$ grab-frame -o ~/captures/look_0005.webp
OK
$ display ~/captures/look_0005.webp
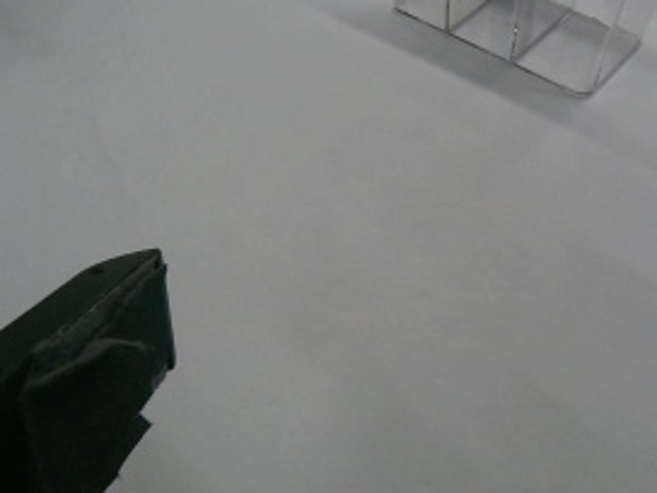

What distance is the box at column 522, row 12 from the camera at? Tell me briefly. 9.1 in from the camera.
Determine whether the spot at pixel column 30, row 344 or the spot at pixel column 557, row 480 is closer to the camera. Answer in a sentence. It's the spot at pixel column 30, row 344.
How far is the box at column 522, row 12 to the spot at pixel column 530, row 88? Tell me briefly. Around 1.4 in, point to point.
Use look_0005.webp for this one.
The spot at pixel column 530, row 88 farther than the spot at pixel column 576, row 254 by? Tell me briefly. Close to 2.0 in.
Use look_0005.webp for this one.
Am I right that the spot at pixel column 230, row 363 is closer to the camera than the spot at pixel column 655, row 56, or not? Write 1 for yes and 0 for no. 1
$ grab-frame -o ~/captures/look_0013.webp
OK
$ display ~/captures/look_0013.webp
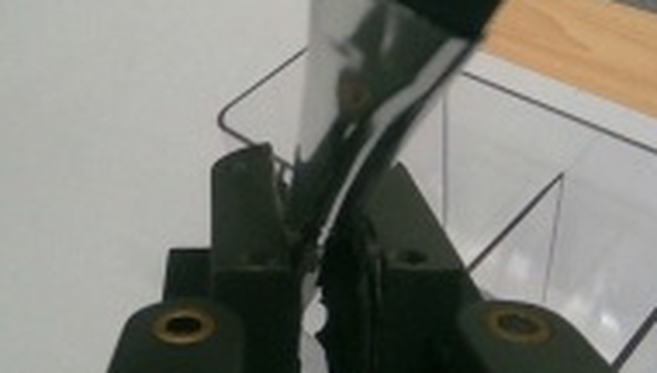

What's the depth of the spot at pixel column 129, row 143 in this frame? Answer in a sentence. The camera is 15.0 in from the spot at pixel column 129, row 143.
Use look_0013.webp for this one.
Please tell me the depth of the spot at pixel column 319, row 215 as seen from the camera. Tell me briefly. 3.4 in from the camera.
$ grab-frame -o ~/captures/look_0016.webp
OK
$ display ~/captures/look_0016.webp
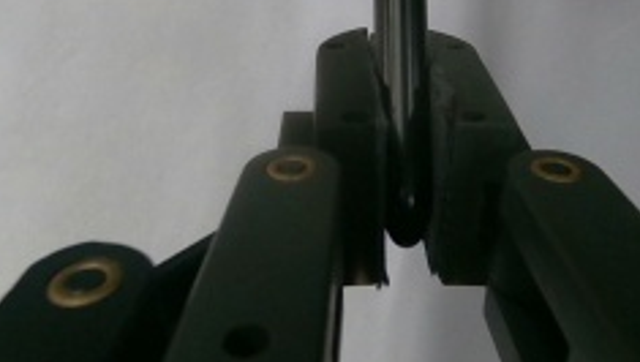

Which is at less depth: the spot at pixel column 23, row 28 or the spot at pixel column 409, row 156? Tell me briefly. The spot at pixel column 409, row 156.
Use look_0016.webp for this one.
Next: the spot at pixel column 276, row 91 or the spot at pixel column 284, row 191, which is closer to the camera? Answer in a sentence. The spot at pixel column 284, row 191 is closest.
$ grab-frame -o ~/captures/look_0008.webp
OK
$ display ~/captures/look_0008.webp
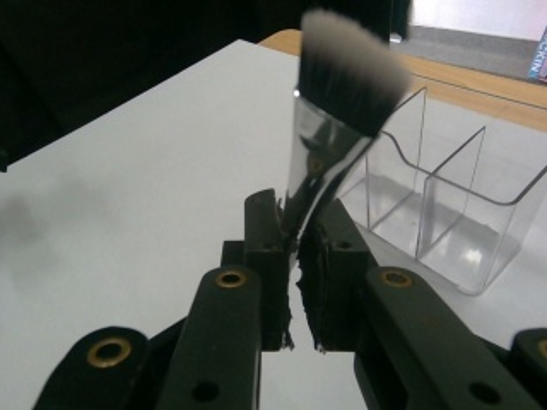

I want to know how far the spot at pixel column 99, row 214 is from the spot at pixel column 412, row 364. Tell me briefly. About 14.8 in.
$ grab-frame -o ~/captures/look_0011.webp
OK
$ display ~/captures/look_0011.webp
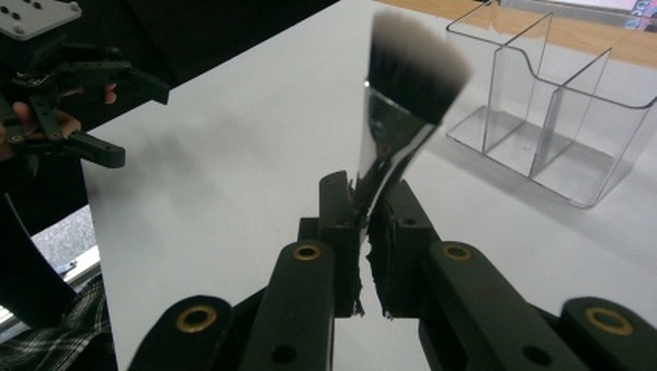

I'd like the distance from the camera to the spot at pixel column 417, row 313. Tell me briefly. 3.2 in or so.
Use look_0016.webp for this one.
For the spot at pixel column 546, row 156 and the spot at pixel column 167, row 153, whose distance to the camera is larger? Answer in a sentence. The spot at pixel column 167, row 153, it's more distant.
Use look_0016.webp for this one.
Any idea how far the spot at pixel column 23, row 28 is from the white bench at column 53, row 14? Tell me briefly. Just about 0.4 in.
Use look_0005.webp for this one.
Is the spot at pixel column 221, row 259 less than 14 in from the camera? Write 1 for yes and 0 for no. 1
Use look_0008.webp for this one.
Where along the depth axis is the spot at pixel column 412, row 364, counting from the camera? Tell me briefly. Maybe 2.1 in.
